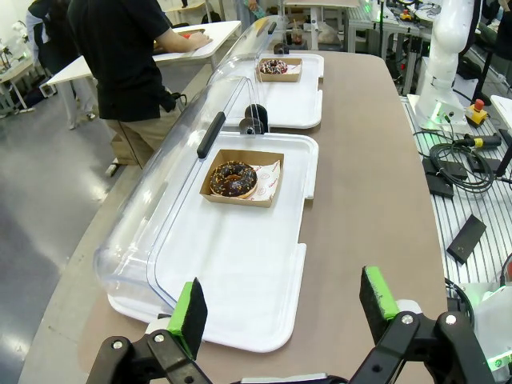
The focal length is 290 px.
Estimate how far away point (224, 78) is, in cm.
52.6
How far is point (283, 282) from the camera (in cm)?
43.8
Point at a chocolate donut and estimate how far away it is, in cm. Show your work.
Pixel: (234, 179)
Endpoints: (210, 176), (256, 181)
Size in the image = sqrt((256 - 210)^2 + (181 - 176)^2) = 46 px
Real size: about 9.1 cm
Depth = focal length * real size / size in the image = 290 * 9.1 / 46 = 57.4 cm
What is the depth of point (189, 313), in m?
0.112
